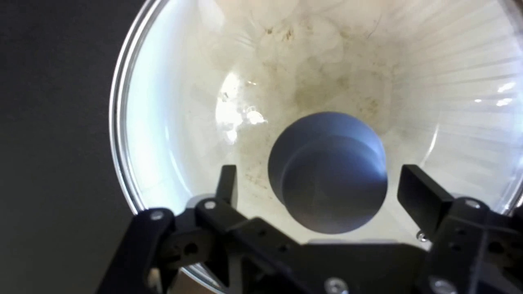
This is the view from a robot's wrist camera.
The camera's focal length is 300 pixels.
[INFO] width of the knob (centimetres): 6.0
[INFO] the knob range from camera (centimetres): 14.5
